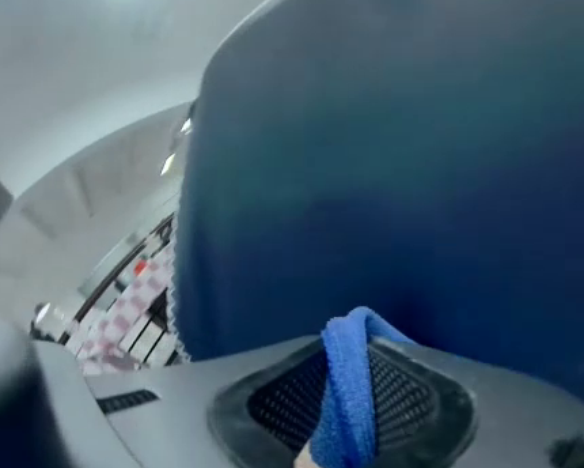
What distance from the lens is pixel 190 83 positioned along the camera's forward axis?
8.868ft

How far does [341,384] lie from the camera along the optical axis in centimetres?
8.7

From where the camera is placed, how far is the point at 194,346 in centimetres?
14.9

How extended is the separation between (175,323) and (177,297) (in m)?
0.02

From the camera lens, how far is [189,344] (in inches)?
5.82

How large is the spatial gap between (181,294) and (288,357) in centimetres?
10.3

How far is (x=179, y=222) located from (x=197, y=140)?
6.1 centimetres

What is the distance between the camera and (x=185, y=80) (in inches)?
103.93

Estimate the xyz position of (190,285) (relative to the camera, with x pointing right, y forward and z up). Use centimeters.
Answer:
(-7.6, 15.2, -3.7)

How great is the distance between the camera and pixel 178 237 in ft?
0.49

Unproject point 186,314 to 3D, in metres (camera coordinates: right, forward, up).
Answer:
(-0.081, 0.149, -0.059)

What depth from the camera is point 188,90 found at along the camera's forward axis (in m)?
2.66

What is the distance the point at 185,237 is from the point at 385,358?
0.15m

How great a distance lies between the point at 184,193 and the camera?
150 millimetres

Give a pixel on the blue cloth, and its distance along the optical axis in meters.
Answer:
(349,392), 0.084 meters
